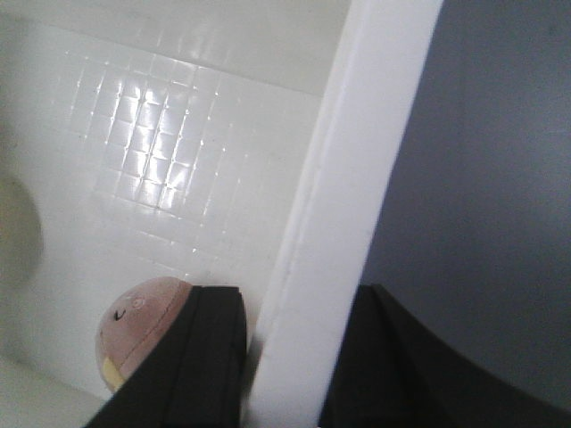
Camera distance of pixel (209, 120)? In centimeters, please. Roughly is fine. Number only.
32
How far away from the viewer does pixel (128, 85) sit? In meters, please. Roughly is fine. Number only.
0.33
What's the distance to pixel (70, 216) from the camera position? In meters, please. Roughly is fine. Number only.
0.34
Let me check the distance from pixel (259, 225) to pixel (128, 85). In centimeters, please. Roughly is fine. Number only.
14
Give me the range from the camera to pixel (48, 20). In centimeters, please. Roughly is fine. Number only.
34
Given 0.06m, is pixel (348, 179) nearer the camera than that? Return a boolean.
False
